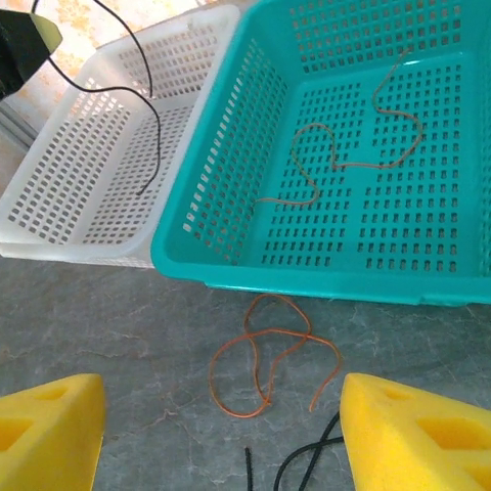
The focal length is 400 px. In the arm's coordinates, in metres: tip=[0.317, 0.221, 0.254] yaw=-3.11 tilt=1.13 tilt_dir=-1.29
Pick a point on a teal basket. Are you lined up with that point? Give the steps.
Teal basket: pixel (197, 239)
Going straight down, the gripper lands at: (388, 477)
Offset right in the image ≈ -0.105 m
Offset up in the image ≈ 0.179 m
Image right, in the arm's axes = (cos(yaw), sin(yaw)) = (cos(-3.11), sin(-3.11)) = (-1.000, -0.032)
Image up, in the arm's axes = (-sin(yaw), cos(yaw)) = (0.032, -1.000)
Move = offset right × image right + offset up × image up = -0.105 × (-1.000, -0.032) + 0.179 × (0.032, -1.000) = (0.111, -0.176) m
Goal = tip + move = (0.317, 0.221) + (0.111, -0.176) = (0.428, 0.045) m
Distance to move = √(0.111² + (-0.176)²) = 0.208 m
Lined up (within 0.02 m)? 0.208 ≥ 0.02, so no
